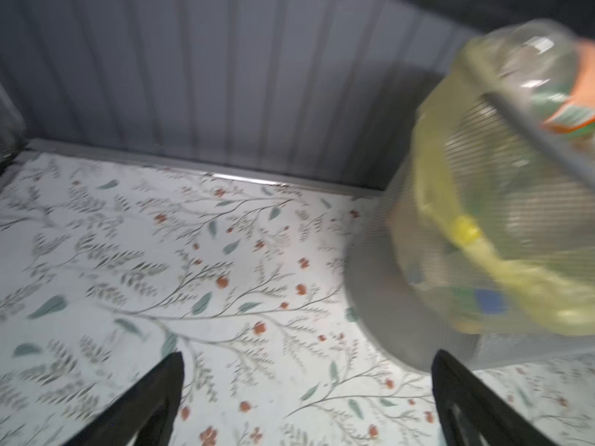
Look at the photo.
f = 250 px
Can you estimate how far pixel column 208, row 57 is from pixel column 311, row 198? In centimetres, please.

The distance from pixel column 311, row 198 to pixel column 208, row 57 is 25 centimetres.

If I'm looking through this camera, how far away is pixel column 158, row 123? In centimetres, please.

The camera is separated from pixel column 158, row 123 by 41 centimetres.

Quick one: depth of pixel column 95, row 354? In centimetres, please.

The estimated depth of pixel column 95, row 354 from the camera is 26 centimetres.

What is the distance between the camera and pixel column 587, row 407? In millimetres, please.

Seen from the camera, pixel column 587, row 407 lies at a depth of 345 millimetres.

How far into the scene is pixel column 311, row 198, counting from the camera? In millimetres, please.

Measured from the camera, pixel column 311, row 198 is 453 millimetres away.

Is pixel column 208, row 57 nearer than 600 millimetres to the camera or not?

yes

